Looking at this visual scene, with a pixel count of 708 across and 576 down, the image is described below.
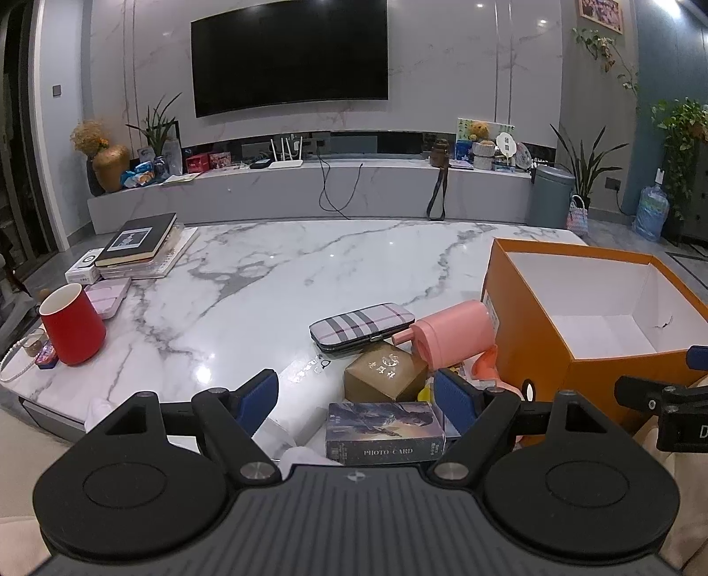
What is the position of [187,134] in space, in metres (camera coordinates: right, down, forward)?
(-1.140, -1.085, 1.841)

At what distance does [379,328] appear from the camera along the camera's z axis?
1.080 ft

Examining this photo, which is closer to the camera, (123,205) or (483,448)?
(483,448)

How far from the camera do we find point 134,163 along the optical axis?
188.2 centimetres

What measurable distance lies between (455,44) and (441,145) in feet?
2.287

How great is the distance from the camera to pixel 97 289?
48.7cm

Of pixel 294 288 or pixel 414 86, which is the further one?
pixel 414 86

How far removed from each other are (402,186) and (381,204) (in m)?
0.165

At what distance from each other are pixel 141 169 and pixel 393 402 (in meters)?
2.384

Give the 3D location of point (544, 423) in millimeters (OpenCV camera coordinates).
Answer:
(59, 40, 86)

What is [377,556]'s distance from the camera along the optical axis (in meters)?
0.039

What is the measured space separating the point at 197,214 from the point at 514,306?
6.699ft

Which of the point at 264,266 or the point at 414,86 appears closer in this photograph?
the point at 264,266

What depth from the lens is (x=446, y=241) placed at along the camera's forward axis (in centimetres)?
64.5

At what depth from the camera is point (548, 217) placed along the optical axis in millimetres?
1642

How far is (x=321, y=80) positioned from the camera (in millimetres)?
1619

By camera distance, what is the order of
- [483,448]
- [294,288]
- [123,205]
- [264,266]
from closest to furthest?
[483,448]
[294,288]
[264,266]
[123,205]

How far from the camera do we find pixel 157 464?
0.177 feet

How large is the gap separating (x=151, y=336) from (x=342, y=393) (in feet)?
0.969

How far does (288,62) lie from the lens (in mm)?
1549

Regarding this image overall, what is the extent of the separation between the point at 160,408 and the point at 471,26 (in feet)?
7.416

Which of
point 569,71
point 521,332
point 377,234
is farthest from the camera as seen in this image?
point 569,71

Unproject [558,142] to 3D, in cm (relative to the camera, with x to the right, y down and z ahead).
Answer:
(138.9, -104.5, 178.4)
